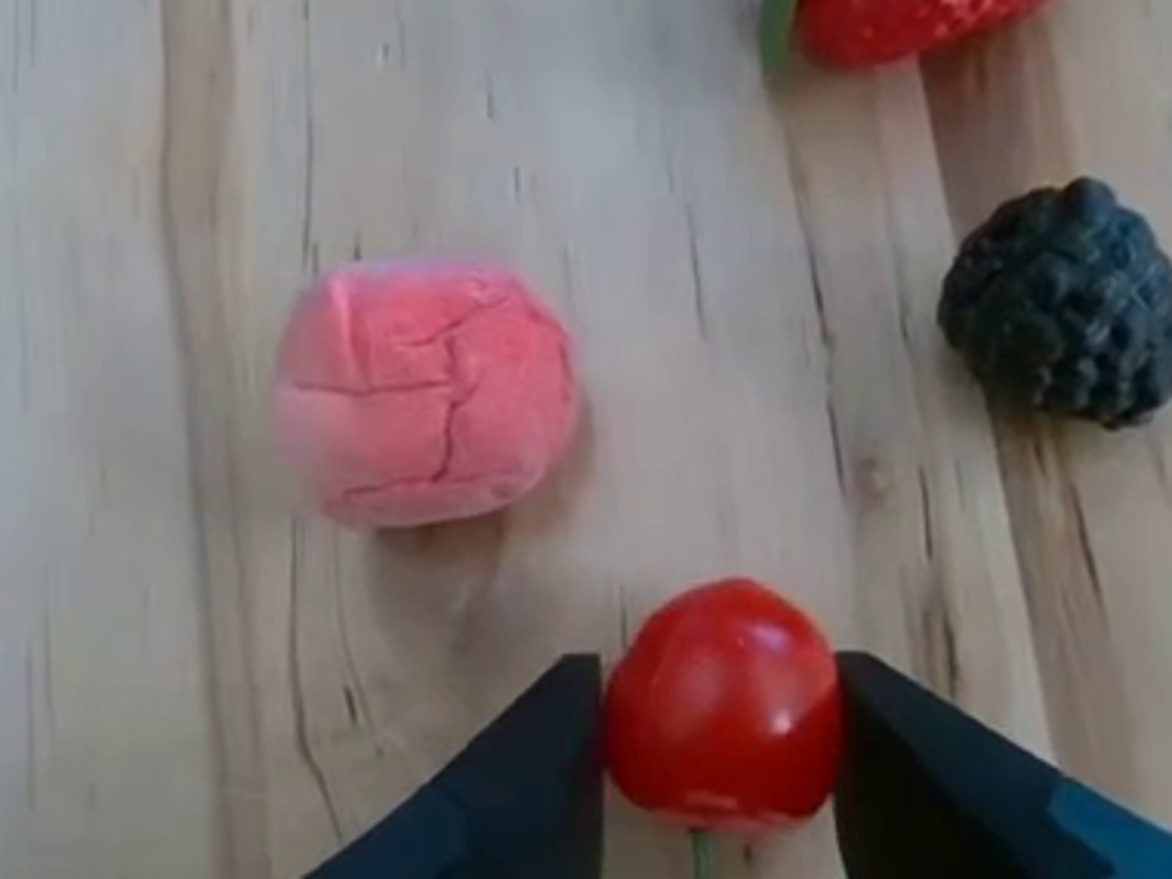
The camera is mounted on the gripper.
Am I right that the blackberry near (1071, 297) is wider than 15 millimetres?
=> Yes.
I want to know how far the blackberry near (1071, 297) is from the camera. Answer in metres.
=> That's 0.101 metres.
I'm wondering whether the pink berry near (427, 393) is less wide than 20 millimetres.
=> No.
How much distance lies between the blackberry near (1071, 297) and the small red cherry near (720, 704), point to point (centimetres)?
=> That's roughly 5.4 centimetres.
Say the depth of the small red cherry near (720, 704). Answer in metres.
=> It's about 0.092 metres away.
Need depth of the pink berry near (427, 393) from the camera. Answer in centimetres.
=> The depth is 10.0 centimetres.
